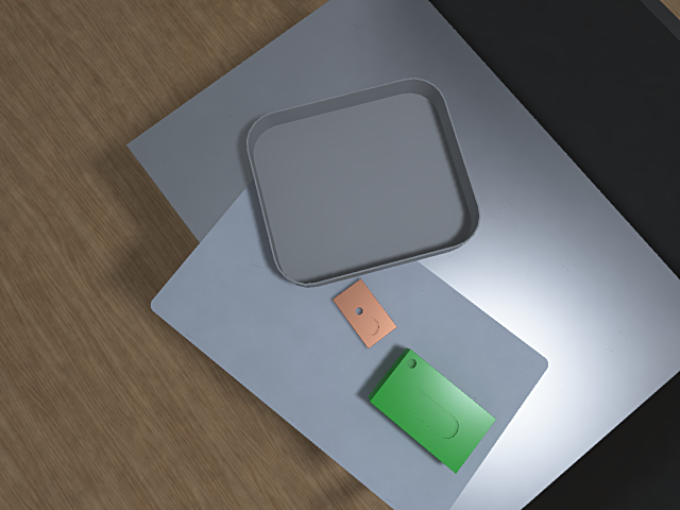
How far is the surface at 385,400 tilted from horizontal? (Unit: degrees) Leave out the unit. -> 0
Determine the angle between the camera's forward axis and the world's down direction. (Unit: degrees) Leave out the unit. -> 9
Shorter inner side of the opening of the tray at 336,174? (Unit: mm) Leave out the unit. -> 323
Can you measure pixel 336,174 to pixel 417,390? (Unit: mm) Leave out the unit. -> 420
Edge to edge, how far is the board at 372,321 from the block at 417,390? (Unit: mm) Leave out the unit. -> 40
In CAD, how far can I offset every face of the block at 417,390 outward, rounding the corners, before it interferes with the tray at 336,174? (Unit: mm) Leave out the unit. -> 149
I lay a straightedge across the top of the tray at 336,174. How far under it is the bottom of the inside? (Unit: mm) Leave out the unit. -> 52
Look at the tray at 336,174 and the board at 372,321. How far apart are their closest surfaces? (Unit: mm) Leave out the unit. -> 7
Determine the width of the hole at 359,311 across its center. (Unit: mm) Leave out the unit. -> 14
